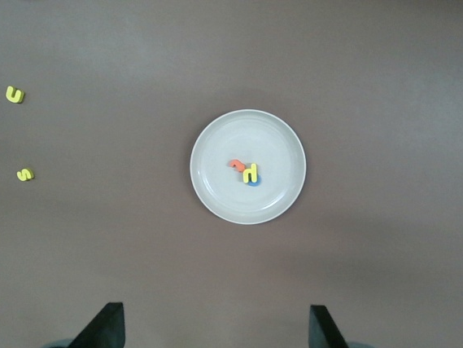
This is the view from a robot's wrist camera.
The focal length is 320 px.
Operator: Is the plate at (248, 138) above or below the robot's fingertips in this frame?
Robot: The plate at (248, 138) appears above the robot's fingertips in the frame.
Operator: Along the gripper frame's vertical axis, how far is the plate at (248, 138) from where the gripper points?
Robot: Go 116 mm up.
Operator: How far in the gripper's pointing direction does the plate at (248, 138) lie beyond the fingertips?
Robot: Around 396 mm forward.
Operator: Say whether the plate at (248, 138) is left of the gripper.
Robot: no
